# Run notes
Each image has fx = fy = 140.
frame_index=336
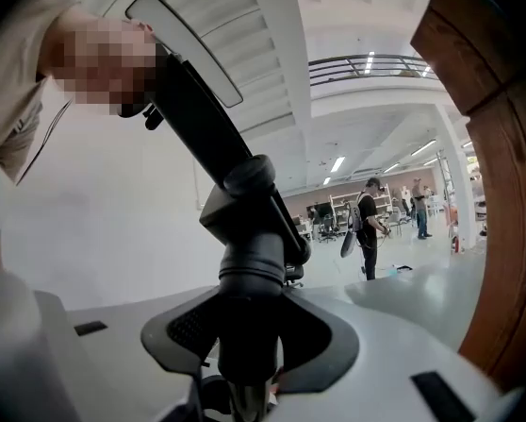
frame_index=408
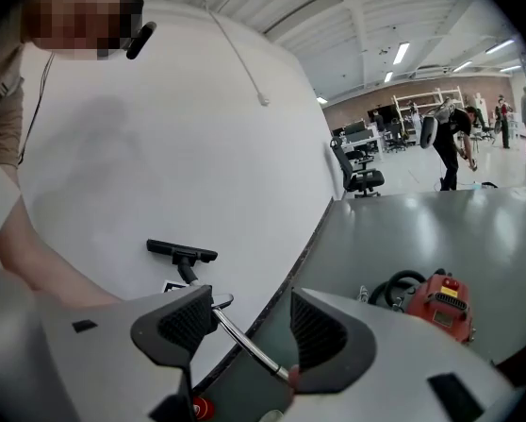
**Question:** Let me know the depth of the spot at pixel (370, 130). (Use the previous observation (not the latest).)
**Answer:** roughly 2559 mm

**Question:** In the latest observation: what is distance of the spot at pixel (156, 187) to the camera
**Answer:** roughly 452 mm

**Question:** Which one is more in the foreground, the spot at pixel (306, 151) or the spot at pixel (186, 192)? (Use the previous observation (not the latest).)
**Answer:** the spot at pixel (186, 192)

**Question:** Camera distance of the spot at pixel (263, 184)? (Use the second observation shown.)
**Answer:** roughly 887 mm

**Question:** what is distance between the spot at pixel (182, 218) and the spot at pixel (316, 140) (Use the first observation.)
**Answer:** roughly 3005 mm

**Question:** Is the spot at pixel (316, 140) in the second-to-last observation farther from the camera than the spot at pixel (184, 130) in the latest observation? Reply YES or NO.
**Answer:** YES

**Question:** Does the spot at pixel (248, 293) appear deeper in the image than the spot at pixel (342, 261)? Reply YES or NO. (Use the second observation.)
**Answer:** NO

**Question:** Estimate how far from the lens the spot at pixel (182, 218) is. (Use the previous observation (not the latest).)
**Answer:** roughly 1072 mm

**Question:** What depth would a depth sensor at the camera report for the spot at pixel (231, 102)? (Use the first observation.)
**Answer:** roughly 1185 mm

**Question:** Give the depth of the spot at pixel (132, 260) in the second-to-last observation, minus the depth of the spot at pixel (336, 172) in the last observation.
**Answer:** -1604 mm

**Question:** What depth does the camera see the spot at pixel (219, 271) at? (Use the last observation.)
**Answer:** roughly 620 mm

